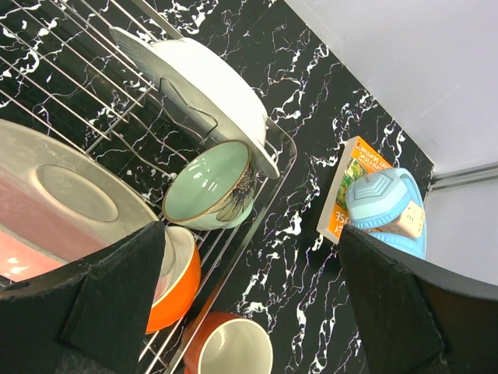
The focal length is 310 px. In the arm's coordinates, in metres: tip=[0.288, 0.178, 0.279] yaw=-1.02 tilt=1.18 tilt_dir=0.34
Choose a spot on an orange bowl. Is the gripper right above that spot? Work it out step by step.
Orange bowl: at (172, 305)
Where the gripper would land: (174, 249)
Gap right in the image: about -0.002 m
Gap up in the image: about -0.048 m
Image right, in the arm's axes = (cos(yaw), sin(yaw)) = (cos(-1.02), sin(-1.02)) = (0.523, -0.852)
Image up, in the arm's axes = (-sin(yaw), cos(yaw)) = (0.852, 0.523)
Move = gap right * image right + gap up * image up = -0.002 * (0.523, -0.852) + (-0.048) * (0.852, 0.523) = (-0.042, -0.023) m
Target = tip + move = (0.288, 0.178) + (-0.042, -0.023) = (0.246, 0.155) m
Distance to move = sqrt((-0.042)^2 + (-0.023)^2) = 0.048 m
Lined up (within 0.02 m)? 0.048 >= 0.02, so no
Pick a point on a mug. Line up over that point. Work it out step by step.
Mug: at (230, 344)
Where the gripper would land: (174, 249)
Gap right in the image: about 0.099 m
Gap up in the image: about -0.111 m
Image right, in the arm's axes = (cos(yaw), sin(yaw)) = (cos(-1.02), sin(-1.02)) = (0.523, -0.852)
Image up, in the arm's axes = (-sin(yaw), cos(yaw)) = (0.852, 0.523)
Move = gap right * image right + gap up * image up = 0.099 * (0.523, -0.852) + (-0.111) * (0.852, 0.523) = (-0.043, -0.142) m
Target = tip + move = (0.288, 0.178) + (-0.043, -0.142) = (0.245, 0.036) m
Distance to move = sqrt((-0.043)^2 + (-0.142)^2) = 0.148 m
Lined up before the move (within 0.02 m)? 0.148 >= 0.02, so no
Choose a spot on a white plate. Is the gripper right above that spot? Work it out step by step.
White plate: at (212, 87)
Where the gripper would land: (174, 249)
Gap right in the image: about 0.003 m
Gap up in the image: about 0.121 m
Image right, in the arm's axes = (cos(yaw), sin(yaw)) = (cos(-1.02), sin(-1.02)) = (0.523, -0.852)
Image up, in the arm's axes = (-sin(yaw), cos(yaw)) = (0.852, 0.523)
Move = gap right * image right + gap up * image up = 0.003 * (0.523, -0.852) + 0.121 * (0.852, 0.523) = (0.105, 0.061) m
Target = tip + move = (0.288, 0.178) + (0.105, 0.061) = (0.393, 0.239) m
Distance to move = sqrt(0.105^2 + 0.061^2) = 0.121 m
Lined up (within 0.02 m)? 0.121 >= 0.02, so no
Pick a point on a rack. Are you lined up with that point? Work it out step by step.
Rack: at (70, 86)
Where the gripper would land: (174, 249)
Gap right in the image: about -0.117 m
Gap up in the image: about 0.200 m
Image right, in the arm's axes = (cos(yaw), sin(yaw)) = (cos(-1.02), sin(-1.02)) = (0.523, -0.852)
Image up, in the arm's axes = (-sin(yaw), cos(yaw)) = (0.852, 0.523)
Move = gap right * image right + gap up * image up = -0.117 * (0.523, -0.852) + 0.200 * (0.852, 0.523) = (0.109, 0.204) m
Target = tip + move = (0.288, 0.178) + (0.109, 0.204) = (0.397, 0.382) m
Distance to move = sqrt(0.109^2 + 0.204^2) = 0.231 m
Lined up (within 0.02 m)? 0.231 >= 0.02, so no
